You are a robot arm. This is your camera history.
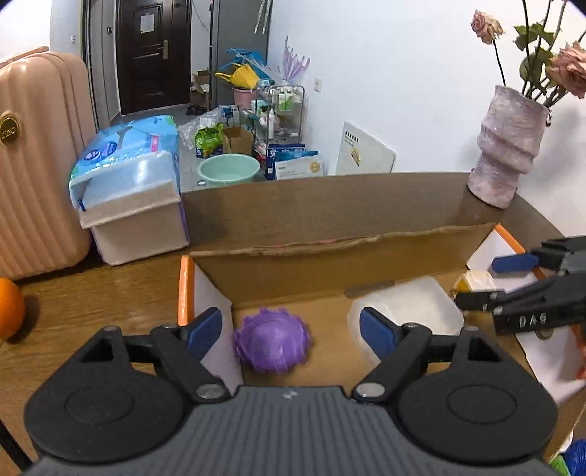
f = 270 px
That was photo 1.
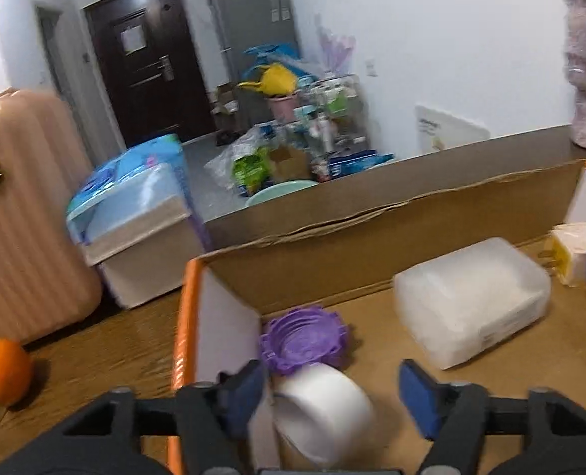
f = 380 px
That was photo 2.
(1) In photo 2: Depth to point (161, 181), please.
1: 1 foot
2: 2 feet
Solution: 1: 1 foot
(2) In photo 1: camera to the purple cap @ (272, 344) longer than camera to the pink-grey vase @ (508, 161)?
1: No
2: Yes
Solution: 1: No
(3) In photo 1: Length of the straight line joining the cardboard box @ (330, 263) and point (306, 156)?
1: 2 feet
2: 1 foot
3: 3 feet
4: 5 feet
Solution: 4: 5 feet
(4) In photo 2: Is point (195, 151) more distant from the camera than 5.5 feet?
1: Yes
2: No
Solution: 1: Yes
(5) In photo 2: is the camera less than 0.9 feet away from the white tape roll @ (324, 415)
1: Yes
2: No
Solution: 1: Yes
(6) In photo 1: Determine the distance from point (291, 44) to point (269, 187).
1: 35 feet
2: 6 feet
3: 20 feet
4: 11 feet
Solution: 2: 6 feet
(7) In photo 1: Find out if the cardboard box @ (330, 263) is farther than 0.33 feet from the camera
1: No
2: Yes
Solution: 2: Yes
